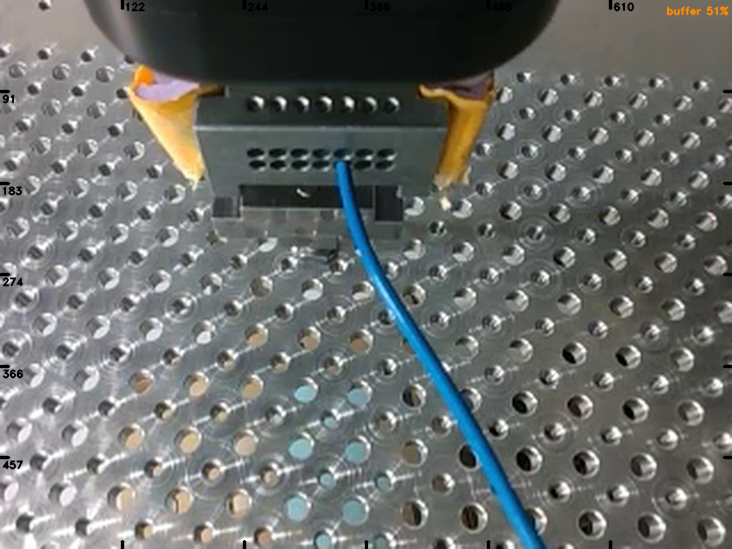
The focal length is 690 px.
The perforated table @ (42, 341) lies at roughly 257 millimetres from the camera.
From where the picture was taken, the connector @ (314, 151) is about 117 millimetres away.
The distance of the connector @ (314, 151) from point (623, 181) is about 219 millimetres.
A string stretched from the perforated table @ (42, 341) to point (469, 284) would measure 166 millimetres.
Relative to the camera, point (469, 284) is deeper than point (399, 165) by 156 millimetres.
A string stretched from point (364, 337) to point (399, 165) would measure 153 millimetres.
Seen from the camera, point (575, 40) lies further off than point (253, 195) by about 199 millimetres.
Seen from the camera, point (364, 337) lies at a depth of 267 millimetres.
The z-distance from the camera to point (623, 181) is 300 millimetres.
